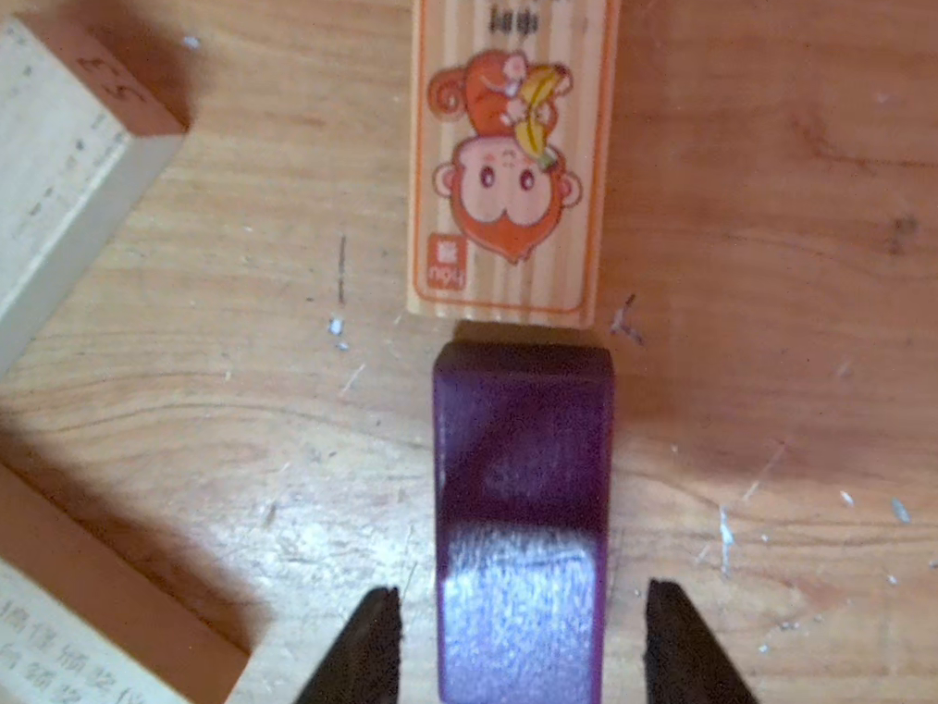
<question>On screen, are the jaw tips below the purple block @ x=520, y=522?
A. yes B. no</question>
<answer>A</answer>
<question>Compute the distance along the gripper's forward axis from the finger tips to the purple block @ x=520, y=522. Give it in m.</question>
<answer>0.006 metres</answer>
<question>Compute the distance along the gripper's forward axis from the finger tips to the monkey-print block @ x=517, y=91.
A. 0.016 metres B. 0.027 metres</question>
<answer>B</answer>
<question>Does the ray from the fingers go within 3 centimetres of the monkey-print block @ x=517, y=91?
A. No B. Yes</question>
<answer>A</answer>
